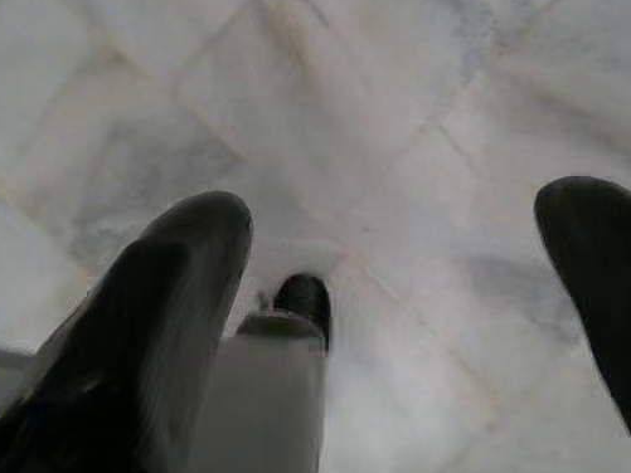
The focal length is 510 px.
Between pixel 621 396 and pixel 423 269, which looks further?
pixel 423 269

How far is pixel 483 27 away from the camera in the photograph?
629mm

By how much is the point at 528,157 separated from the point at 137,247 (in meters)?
0.642

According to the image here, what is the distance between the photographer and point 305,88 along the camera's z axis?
2.138 feet

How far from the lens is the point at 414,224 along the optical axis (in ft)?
2.128

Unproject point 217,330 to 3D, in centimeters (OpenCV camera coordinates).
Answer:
(-1.6, 1.5, 8.5)

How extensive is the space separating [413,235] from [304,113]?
213 mm

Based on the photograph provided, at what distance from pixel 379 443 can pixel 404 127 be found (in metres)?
0.411

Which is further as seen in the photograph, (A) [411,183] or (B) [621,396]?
(A) [411,183]

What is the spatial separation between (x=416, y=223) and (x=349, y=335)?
16.9 cm

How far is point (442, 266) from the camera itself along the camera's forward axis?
64.8 centimetres

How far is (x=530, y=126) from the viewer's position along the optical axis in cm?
63.3

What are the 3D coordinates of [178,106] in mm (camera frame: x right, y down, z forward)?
(-181, -173, 667)

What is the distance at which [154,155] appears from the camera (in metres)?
0.674

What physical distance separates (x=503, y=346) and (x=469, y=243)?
5.51 inches

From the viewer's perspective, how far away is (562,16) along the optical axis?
62.2 cm

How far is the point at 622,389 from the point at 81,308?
3.15 inches

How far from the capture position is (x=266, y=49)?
65.2 cm

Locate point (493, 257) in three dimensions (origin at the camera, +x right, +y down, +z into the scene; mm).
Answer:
(228, 27, 645)

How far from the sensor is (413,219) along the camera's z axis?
0.649 meters
